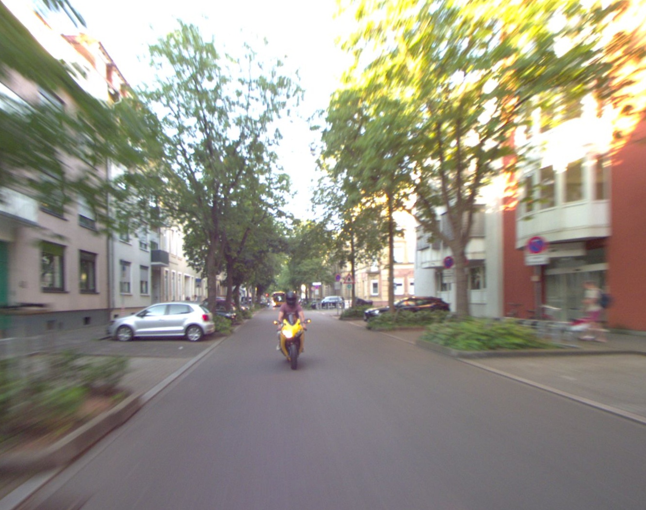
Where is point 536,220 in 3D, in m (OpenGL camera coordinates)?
(7.92, 1.16, -18.13)

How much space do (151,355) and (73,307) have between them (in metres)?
8.00

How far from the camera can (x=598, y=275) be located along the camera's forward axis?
2080 cm

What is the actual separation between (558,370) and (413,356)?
12.6 feet

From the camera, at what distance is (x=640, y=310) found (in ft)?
48.9

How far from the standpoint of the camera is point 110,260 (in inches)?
851

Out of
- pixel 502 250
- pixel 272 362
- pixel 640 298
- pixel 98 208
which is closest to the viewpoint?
pixel 98 208

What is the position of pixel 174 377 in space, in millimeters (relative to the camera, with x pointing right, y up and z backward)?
(-3258, -2667, -8921)

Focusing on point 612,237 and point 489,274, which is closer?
point 612,237

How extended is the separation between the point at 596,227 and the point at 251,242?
21537 millimetres

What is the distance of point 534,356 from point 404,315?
10.2 metres

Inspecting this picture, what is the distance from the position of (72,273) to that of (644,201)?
20652 millimetres

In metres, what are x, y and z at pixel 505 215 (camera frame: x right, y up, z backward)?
(8.71, 1.74, -23.29)

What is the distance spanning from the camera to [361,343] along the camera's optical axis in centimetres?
1655

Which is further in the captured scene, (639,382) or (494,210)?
(494,210)

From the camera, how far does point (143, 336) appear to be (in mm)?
14764

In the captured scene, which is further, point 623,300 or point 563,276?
point 563,276

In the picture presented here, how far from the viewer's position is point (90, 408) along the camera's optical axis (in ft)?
17.2

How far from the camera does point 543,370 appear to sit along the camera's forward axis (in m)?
10.3

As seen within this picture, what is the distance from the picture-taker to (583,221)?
650 inches

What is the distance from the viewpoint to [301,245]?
1235 inches

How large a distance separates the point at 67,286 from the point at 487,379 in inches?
632

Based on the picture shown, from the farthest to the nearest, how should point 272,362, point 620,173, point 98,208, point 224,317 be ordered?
point 224,317 > point 620,173 > point 272,362 > point 98,208
